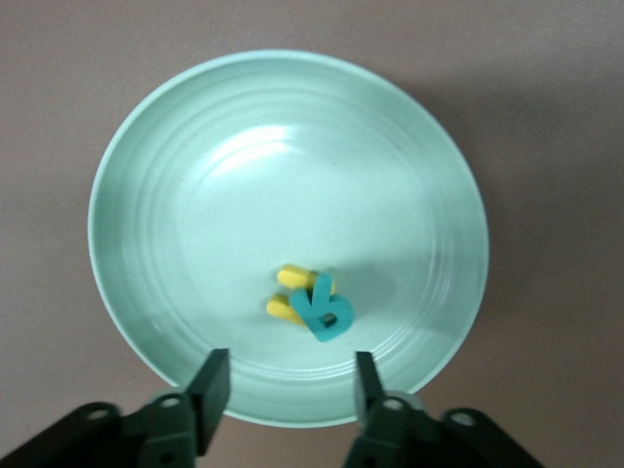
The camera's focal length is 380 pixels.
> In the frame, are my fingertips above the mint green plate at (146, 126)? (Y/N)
N.
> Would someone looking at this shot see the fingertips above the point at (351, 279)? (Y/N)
N.
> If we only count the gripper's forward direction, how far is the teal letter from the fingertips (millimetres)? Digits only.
43
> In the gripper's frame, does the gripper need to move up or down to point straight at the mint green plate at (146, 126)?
up
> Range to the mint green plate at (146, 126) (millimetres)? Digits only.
178
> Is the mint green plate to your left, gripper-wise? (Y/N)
Y.
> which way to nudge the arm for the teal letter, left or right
right
